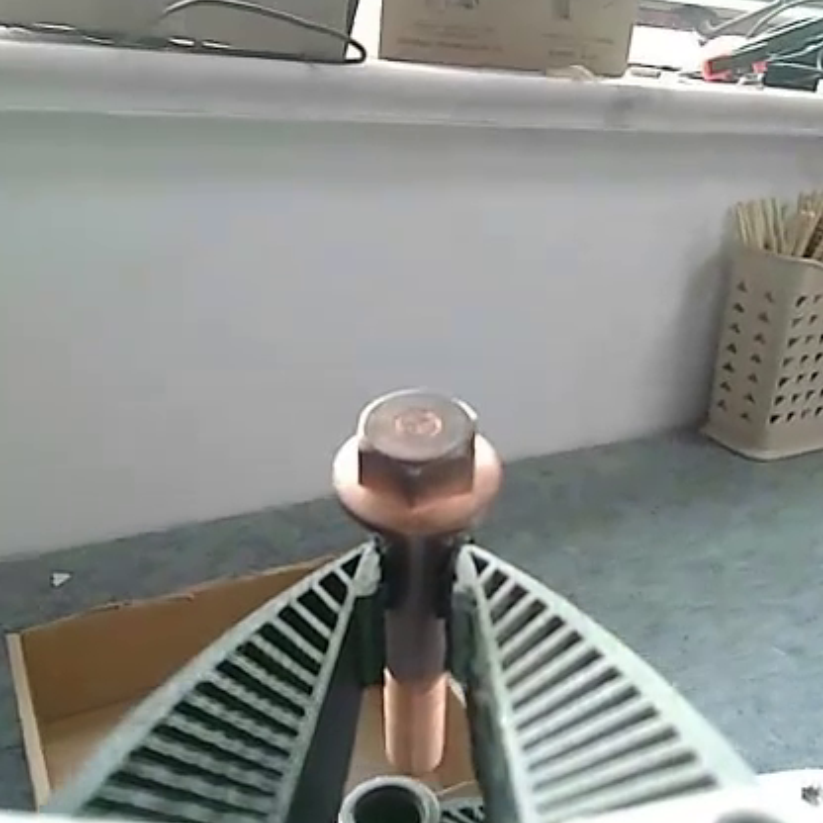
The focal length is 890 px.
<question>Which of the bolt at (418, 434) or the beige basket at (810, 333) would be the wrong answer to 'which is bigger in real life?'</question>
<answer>The bolt.</answer>
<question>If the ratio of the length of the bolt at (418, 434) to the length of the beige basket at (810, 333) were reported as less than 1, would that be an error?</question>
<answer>No.</answer>
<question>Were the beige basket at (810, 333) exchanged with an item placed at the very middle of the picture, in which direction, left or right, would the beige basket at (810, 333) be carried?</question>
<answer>Left.</answer>
